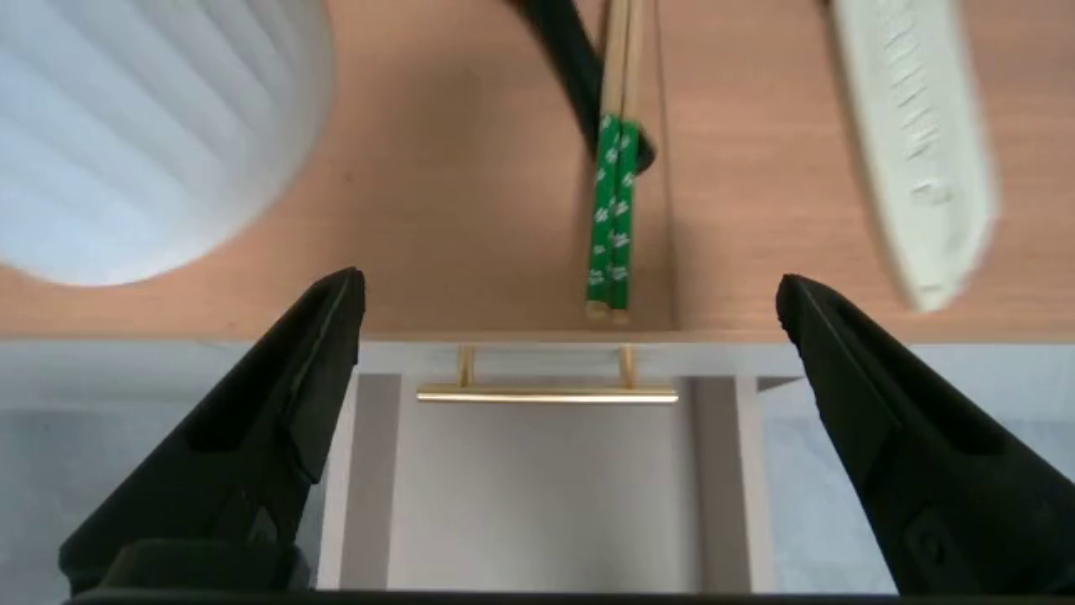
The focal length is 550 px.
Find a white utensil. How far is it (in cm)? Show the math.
Location: (916, 152)
Edges: (862, 161), (983, 134)
Apparent span = sqrt((983 - 862)^2 + (161 - 134)^2) = 124 px
Physical span ≈ 5.2 cm
Depth = focal length * physical span / apparent span = 550 * 5.2 / 124 = 23.1 cm
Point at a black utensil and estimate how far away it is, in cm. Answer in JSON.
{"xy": [563, 68], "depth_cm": 23.6}
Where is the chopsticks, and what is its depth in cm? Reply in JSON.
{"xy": [613, 185], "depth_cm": 21.3}
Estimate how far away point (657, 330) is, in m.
0.215
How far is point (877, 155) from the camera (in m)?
0.231
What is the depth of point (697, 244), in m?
0.227
